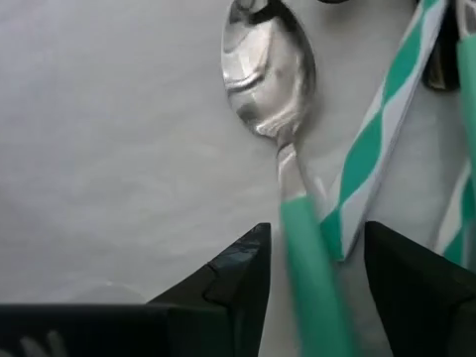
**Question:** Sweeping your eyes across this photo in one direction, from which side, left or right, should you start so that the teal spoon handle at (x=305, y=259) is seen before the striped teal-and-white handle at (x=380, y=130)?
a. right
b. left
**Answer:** b. left

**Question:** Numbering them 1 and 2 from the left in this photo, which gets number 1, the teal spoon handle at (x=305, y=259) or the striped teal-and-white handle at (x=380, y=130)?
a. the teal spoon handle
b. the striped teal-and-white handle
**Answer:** a. the teal spoon handle

